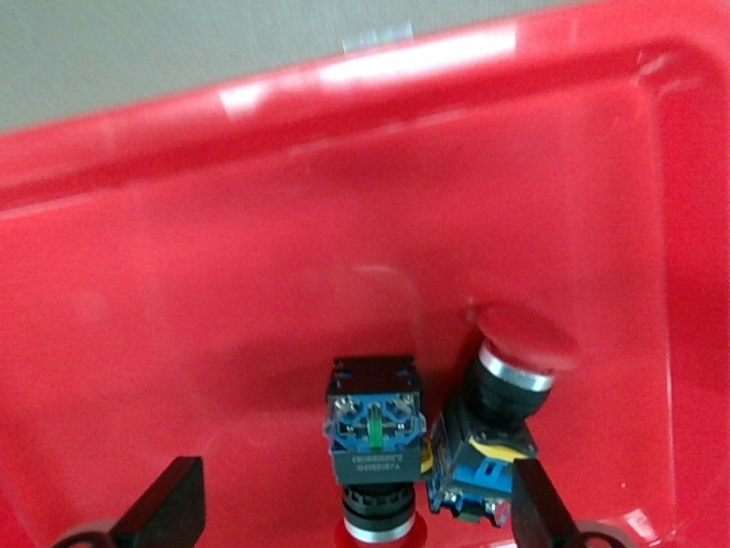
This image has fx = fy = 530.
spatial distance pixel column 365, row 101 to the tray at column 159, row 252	9.4cm
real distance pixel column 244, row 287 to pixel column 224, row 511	10.8cm
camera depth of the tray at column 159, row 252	19.6cm
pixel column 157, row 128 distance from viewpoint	16.4cm
